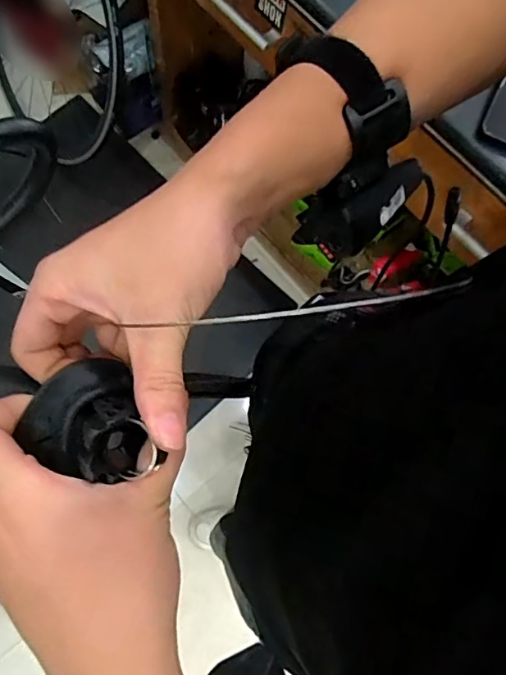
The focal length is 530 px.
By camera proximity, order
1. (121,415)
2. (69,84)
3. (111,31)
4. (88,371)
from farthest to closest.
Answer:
(69,84) > (111,31) > (88,371) > (121,415)

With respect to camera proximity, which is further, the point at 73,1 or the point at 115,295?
the point at 73,1

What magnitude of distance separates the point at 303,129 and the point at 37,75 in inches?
66.22

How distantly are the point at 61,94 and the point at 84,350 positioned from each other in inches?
61.14

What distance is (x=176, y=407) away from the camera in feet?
0.749

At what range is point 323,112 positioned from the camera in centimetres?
24.9

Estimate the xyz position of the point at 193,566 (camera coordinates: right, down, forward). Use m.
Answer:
(-0.148, 0.554, 1.274)

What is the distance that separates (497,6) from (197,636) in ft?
4.248

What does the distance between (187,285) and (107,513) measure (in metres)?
0.101

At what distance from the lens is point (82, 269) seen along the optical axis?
0.231 m

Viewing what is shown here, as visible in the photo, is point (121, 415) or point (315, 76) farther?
point (315, 76)

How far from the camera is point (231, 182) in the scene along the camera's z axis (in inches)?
9.20

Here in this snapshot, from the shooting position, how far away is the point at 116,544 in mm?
206

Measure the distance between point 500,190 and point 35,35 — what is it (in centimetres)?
149.4

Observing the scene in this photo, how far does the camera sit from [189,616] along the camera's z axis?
1.215 metres

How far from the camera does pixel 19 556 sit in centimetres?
19.6

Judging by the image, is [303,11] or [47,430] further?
[303,11]

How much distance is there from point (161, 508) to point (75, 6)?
1.440 meters

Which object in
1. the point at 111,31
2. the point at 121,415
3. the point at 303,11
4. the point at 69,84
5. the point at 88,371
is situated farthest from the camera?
the point at 69,84

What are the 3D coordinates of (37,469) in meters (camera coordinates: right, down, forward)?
(-0.086, 0.052, 0.204)

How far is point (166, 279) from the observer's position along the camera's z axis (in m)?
0.229

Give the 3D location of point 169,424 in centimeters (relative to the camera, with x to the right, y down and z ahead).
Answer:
(-3.6, 3.7, 22.3)

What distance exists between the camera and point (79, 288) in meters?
0.234
